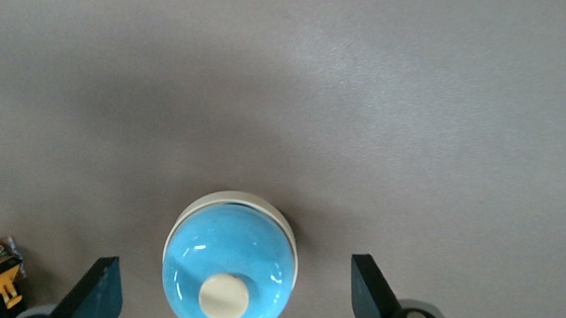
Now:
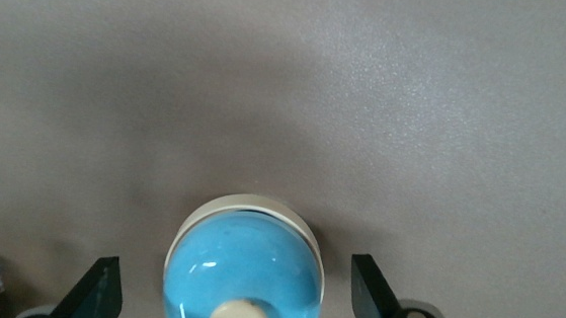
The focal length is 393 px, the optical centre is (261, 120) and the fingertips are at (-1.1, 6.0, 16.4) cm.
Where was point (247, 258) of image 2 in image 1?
[232, 241]
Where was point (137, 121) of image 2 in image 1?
[139, 130]
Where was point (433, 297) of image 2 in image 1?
[392, 277]
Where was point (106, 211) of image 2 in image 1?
[114, 207]
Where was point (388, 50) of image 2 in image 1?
[348, 69]
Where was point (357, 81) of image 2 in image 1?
[323, 95]
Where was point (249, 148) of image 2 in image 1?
[234, 152]
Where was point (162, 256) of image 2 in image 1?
[161, 243]
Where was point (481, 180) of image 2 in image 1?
[428, 177]
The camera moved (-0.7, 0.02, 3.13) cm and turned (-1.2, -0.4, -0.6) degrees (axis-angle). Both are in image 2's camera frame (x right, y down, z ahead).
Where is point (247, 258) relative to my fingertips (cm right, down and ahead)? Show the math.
Same point in image 1: (232, 241)
Lens distortion: small
Without the rotation = (232, 241) rotated by (1.2, 0.4, 0.6) degrees = (234, 232)
Disparity in y = 232 - 258 = -26 px
Pixels from centre = 232 - 120 = 112 px
Depth = (focal length × move down - pixels from centre × move ahead) / disparity = (393 × 0.02 - 112 × 3.13) / (-26) = (7.86 - 350.56) / (-26) = -342.7 / (-26) = 13.2 cm
Right of the camera = (x - centre x) × depth / focal length = (247 - 261) × 13.2 / 393 = -0.5 cm
Down from the camera = (y - centre y) × depth / focal length = (258 - 120) × 13.2 / 393 = 4.6 cm
From the fingertips = (right, down, depth) - fingertips = (-0.5, 4.6, 13.2) - (-1.1, 6.0, 16.4) = (0.6, -1.4, -3.2) cm
Between the fingers? maybe
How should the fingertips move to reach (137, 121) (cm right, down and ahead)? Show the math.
Same point in image 1: (139, 130)
Lens distortion: small
Without the rotation = (139, 130) rotated by (1.2, 0.4, 0.6) degrees = (142, 120)
Disparity in x = 142 - 137 = 5 px, too small to triangulate
Depth ≈ 16.0 cm
Right of the camera = (x - centre x) × depth / focal length = (137 - 261) × 16.0 / 393 = -5.0 cm
Down from the camera = (y - centre y) × depth / focal length = (121 - 120) × 16.0 / 393 = 0.0 cm
From the fingertips = (right, down, depth) - fingertips = (-5.0, 0.0, 16.0) - (-1.1, 6.0, 16.4) = (-3.9, -6.0, -0.4) cm
Between the fingers? no
